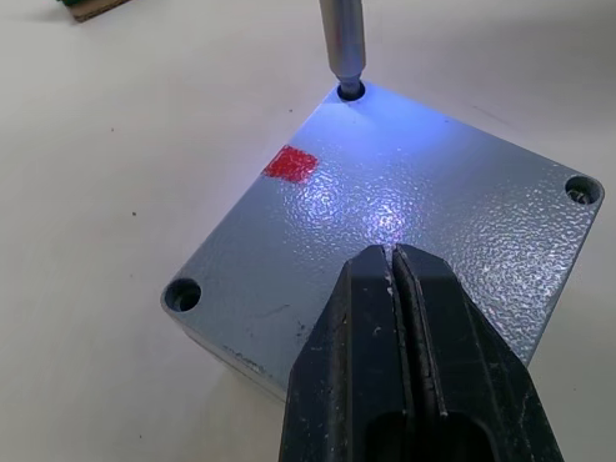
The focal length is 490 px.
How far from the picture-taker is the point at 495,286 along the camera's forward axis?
0.324 feet

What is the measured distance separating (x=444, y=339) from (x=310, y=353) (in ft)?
0.061

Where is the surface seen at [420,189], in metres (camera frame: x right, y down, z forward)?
(0.027, -0.010, 0.115)

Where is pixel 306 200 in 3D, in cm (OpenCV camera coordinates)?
(0.0, -0.7, 11.6)

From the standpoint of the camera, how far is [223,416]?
12.8 centimetres

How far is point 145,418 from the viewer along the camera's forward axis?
0.131 meters

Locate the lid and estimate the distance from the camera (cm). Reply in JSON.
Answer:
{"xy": [405, 227], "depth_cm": 11.0}

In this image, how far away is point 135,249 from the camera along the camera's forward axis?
0.157 metres

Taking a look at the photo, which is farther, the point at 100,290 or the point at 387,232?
the point at 100,290

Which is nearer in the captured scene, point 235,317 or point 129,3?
point 235,317

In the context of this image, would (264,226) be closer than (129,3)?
Yes

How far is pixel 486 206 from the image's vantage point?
109 millimetres

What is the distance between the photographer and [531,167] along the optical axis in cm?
11.2

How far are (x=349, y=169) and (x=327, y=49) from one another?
0.028m

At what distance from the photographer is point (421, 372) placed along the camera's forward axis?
0.207ft

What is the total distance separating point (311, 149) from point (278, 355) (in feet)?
0.171

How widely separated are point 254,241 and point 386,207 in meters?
0.031

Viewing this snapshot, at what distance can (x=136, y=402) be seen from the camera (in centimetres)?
13.3
